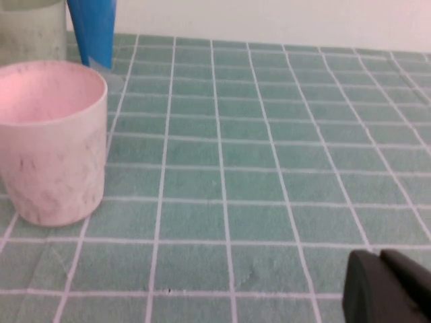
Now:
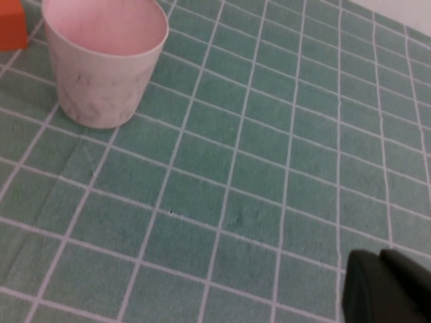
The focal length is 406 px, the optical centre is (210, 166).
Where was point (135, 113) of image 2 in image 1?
[104, 197]
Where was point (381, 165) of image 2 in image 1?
[387, 171]
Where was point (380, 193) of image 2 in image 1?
[398, 198]
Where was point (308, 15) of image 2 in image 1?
[257, 67]
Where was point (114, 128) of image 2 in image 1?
[83, 220]
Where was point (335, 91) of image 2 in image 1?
[309, 118]
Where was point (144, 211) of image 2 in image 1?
[137, 300]
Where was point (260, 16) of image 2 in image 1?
[211, 79]
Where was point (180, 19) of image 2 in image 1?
[133, 103]
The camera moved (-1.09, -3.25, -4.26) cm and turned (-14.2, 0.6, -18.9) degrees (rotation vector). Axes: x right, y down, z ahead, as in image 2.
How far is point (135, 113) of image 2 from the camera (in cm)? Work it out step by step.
In image 1: (104, 197)
Lens distortion: small
Corrected for the turn = (104, 197) rotated by (14.2, -0.6, 18.9) degrees = (109, 59)
Disparity in y = 59 - 113 = -54 px
Pixels from centre = 59 - 166 = -107 px
Depth = (focal length * move down - pixels from centre * move ahead) / disparity = (406 * (-3.25) - (-107) * (-4.26)) / (-54) = (-1319.5 - 455.82) / (-54) = -1775.32 / (-54) = 32.9 cm
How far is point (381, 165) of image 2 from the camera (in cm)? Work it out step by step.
In image 1: (387, 171)
Lens distortion: small
Corrected for the turn = (387, 171) rotated by (14.2, -0.6, 18.9) degrees = (389, 128)
Disparity in y = 128 - 165 = -37 px
Pixels from centre = 128 - 166 = -38 px
Depth = (focal length * move down - pixels from centre * move ahead) / disparity = (406 * (-3.25) - (-38) * (-4.26)) / (-37) = (-1319.5 - 161.88) / (-37) = -1481.38 / (-37) = 40.0 cm
